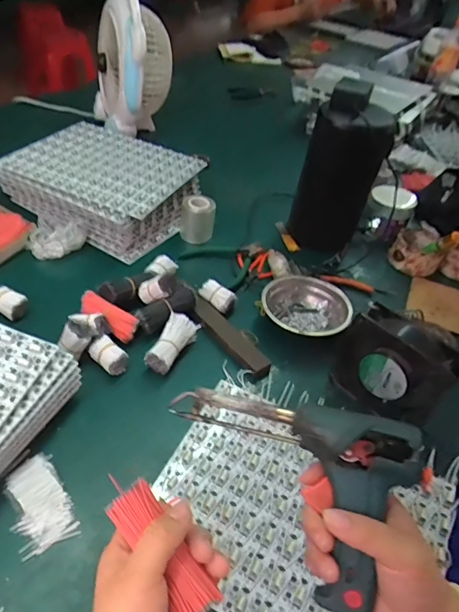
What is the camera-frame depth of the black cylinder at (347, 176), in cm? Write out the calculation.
Opposite edges: (364, 80), (315, 252)
True size across the view ≈ 29.6 cm
Apparent size = √((364 − 315)² + (252 − 80)²) = 179 px
Focal length ≈ 440 px
Depth = focal length × true size ÷ apparent size = 440 × 29.6 ÷ 179 = 72.8 cm
